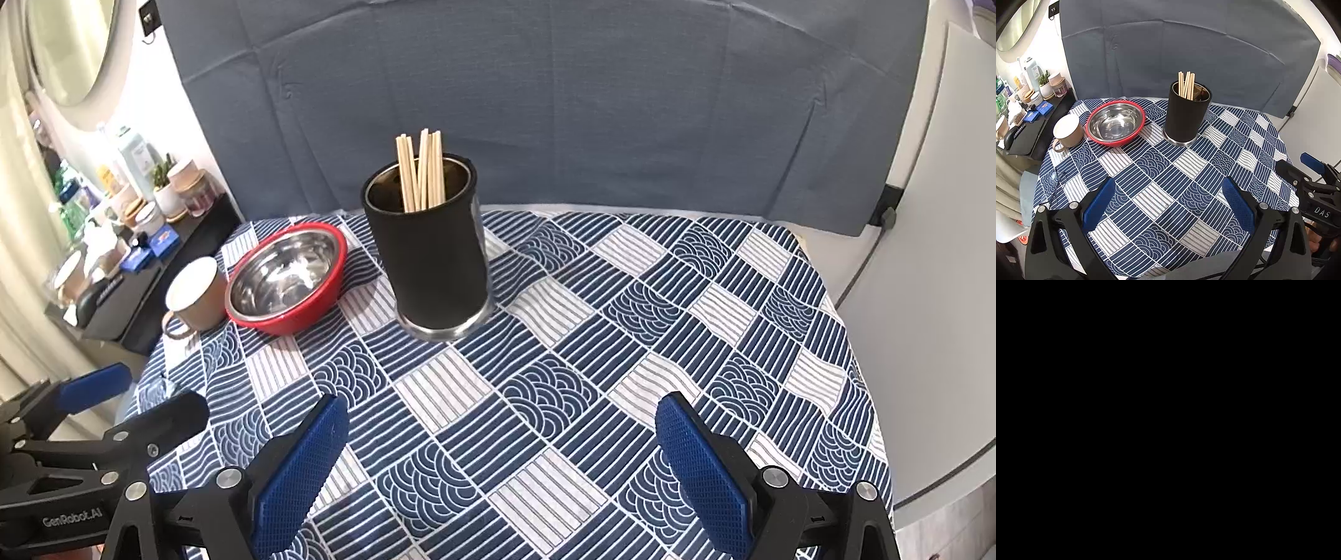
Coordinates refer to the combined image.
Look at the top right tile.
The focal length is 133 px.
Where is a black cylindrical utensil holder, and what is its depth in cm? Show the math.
Location: (1186, 117)
Edges: (1166, 110), (1203, 117)
Span in the image = sqrt((1203 - 1166)^2 + (117 - 110)^2) = 38 px
True span: about 9.7 cm
Distance from the camera = focal length * true span / span in the image = 133 * 9.7 / 38 = 33.9 cm
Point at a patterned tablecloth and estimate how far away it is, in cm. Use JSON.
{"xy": [1159, 172], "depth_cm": 33.9}
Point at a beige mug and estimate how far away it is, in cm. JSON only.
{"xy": [1068, 131], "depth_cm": 30.3}
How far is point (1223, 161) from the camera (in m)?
0.382
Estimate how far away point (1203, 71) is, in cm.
43.3
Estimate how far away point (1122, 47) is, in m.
0.344
